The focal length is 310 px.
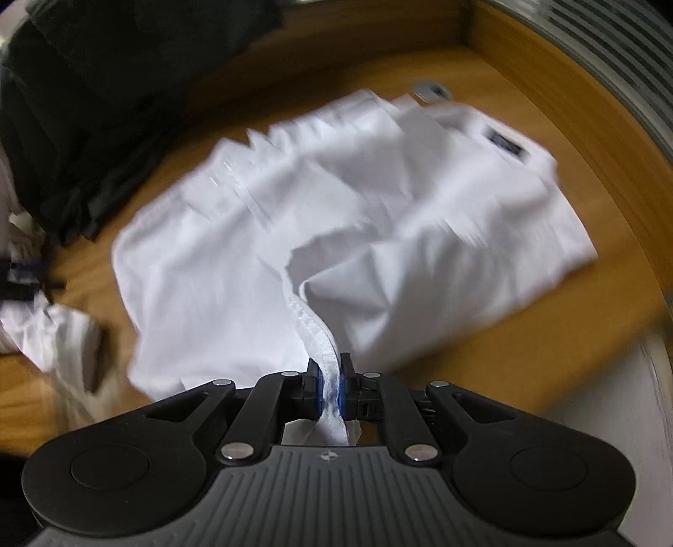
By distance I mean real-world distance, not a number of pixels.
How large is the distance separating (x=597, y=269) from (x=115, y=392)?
59.1 cm

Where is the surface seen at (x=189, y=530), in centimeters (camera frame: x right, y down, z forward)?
(-2.1, 3.7, 3.4)

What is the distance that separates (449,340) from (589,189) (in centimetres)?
31.4

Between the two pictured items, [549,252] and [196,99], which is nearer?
[549,252]

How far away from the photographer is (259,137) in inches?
14.27

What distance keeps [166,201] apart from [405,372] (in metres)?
0.337

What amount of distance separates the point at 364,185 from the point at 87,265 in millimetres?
422

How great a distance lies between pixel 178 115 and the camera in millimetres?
430

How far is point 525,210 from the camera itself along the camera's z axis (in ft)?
0.888

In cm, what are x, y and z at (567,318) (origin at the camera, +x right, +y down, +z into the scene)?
(25.3, 3.3, 26.1)

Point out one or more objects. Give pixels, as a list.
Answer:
- small metal ring [430, 90]
- crumpled white shirt [336, 219]

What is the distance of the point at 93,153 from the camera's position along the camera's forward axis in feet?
1.226

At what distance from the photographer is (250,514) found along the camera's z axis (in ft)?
0.130

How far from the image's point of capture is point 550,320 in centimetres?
26.4

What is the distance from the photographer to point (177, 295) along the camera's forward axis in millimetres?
298

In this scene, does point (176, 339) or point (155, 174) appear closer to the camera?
point (176, 339)

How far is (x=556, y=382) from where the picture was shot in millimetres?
243

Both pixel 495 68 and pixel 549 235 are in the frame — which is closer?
pixel 549 235
